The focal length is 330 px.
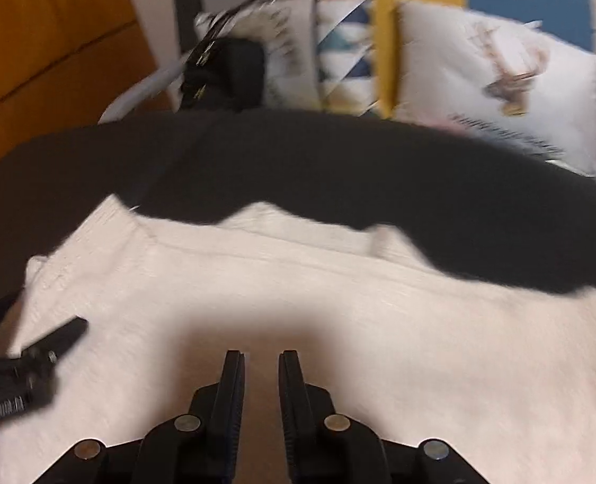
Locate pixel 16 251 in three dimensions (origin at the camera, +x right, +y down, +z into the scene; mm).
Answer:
(-356, 3, 302)

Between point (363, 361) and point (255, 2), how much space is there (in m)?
0.884

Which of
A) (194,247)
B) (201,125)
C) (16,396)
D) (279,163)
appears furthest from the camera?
(201,125)

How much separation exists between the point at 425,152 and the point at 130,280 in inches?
11.12

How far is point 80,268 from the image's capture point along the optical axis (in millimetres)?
211

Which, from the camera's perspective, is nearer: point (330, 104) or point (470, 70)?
point (470, 70)

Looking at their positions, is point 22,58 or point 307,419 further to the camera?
point 22,58

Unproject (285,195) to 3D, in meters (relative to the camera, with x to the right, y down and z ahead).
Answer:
(-0.010, -0.039, 0.277)

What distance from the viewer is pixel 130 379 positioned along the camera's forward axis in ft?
0.522

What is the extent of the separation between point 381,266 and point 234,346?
9.9 cm

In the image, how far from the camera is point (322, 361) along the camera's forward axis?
6.56 inches

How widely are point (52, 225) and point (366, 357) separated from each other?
379mm

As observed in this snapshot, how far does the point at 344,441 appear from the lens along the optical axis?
0.071 metres

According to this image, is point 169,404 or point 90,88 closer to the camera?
point 169,404

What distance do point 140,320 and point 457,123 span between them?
0.695 m

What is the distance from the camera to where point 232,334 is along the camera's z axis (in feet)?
0.580

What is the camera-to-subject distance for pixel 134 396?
153 millimetres

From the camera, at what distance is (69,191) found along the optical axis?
36.9 cm

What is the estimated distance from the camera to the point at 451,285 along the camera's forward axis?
0.616 ft

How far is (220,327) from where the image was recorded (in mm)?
180

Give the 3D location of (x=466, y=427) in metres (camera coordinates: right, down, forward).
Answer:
(0.091, 0.092, 0.133)

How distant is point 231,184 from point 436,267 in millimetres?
194

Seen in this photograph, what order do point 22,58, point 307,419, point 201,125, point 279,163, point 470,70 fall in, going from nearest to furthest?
point 307,419
point 279,163
point 201,125
point 470,70
point 22,58
